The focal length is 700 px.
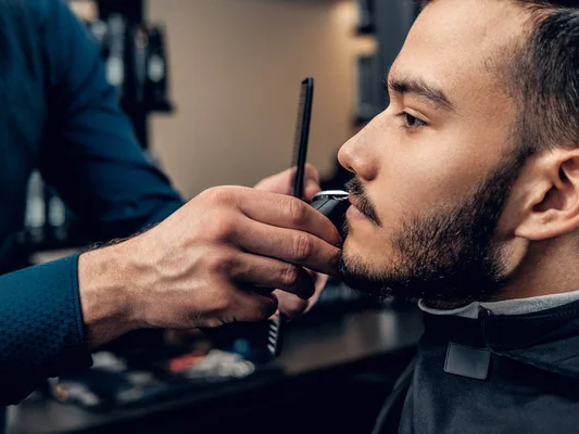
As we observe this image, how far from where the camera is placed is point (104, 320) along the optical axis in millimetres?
1104

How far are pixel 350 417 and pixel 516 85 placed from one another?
209 cm

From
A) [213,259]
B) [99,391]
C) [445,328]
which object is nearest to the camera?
[213,259]

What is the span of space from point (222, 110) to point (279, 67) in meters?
0.48

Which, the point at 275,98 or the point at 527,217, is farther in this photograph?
the point at 275,98

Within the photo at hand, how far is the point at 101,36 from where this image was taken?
109 inches

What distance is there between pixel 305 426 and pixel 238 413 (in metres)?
0.43

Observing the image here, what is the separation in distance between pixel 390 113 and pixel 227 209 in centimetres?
36

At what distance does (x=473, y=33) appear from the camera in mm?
1146

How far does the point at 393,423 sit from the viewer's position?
4.30 ft

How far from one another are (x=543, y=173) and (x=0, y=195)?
1128 mm

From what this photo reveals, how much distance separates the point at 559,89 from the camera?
1110 millimetres

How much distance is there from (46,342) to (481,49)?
33.3 inches

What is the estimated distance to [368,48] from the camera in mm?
4594

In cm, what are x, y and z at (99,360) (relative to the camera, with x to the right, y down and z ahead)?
(-74, 56, 271)

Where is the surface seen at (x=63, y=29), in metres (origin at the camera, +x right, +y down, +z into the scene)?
(-0.57, -0.47, 1.75)

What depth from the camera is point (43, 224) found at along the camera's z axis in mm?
2695

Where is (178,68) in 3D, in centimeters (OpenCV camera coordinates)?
(-59, -78, 368)

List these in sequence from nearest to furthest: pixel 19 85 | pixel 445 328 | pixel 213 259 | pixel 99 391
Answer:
pixel 213 259, pixel 445 328, pixel 19 85, pixel 99 391

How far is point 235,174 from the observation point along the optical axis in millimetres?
3917

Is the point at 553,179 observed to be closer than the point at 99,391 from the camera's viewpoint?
Yes

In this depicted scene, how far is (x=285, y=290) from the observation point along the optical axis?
1.09m

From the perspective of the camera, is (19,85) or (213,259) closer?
(213,259)
